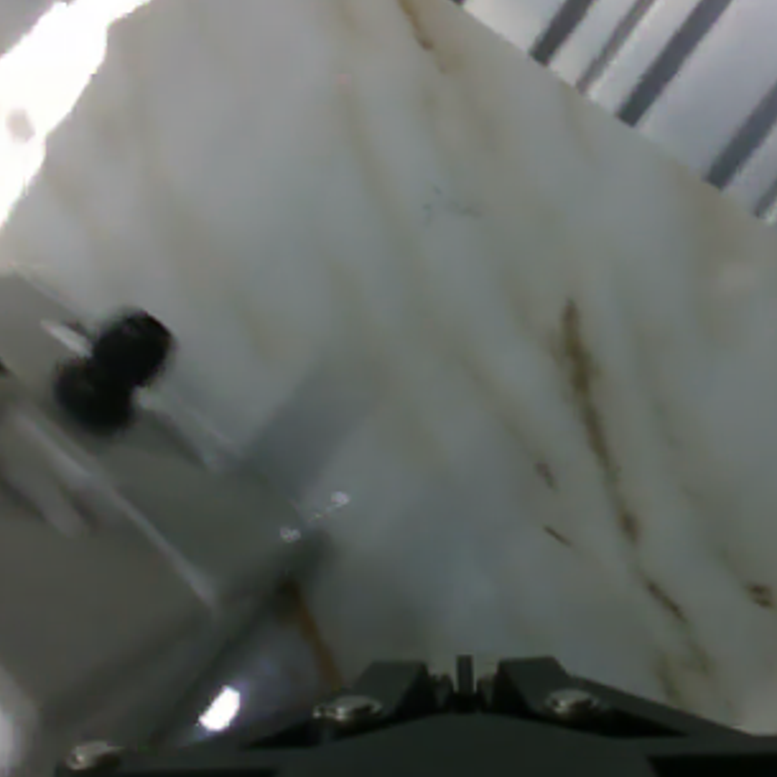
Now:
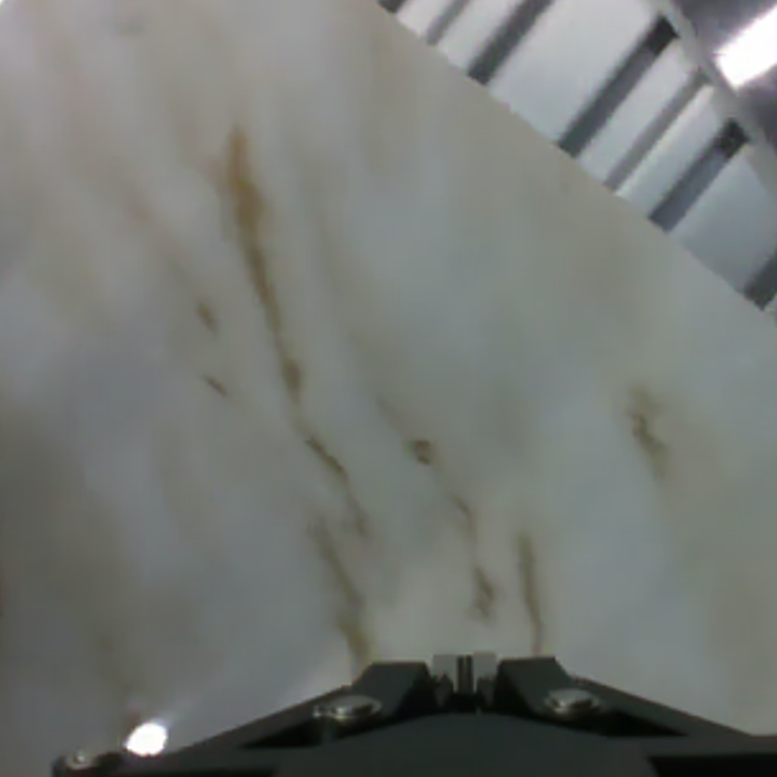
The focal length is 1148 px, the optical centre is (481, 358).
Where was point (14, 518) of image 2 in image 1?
[366, 660]
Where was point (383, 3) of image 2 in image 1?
[709, 179]
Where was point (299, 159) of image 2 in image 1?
[631, 325]
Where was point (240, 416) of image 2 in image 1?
[581, 565]
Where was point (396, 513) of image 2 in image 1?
[736, 654]
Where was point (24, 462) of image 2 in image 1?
[374, 609]
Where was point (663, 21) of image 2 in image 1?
out of view
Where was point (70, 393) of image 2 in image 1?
[416, 545]
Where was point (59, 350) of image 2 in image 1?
[404, 506]
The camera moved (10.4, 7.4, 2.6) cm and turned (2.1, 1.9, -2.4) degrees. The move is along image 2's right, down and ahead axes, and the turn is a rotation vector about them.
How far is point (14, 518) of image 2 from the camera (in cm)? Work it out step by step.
Same point in image 1: (366, 660)
Lens distortion: small
Corrected for the turn = (366, 660) rotated by (-2.1, -1.9, 2.4) degrees = (312, 701)
Parallax in x = 312 - 14 = 298 px
Pixels from centre = 312 - 481 = -169 px
Depth = (focal length × move right - pixels from centre × move ahead) / parallax = (1148 × 10.4 - (-169) × 2.6) / 298 = (11939.2 - (-439.4)) / 298 = 12378.6 / 298 = 41.5 cm
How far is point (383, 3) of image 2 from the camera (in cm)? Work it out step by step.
Same point in image 1: (709, 179)
Lens distortion: small
Corrected for the turn = (709, 179) rotated by (-2.1, -1.9, 2.4) degrees = (675, 232)
Parallax in x = 675 - 383 = 292 px
Pixels from centre = 675 - 481 = 194 px
Depth = (focal length × move right - pixels from centre × move ahead) / parallax = (1148 × 10.4 - 194 × 2.6) / 292 = (11939.2 - 504.4) / 292 = 11434.8 / 292 = 39.2 cm
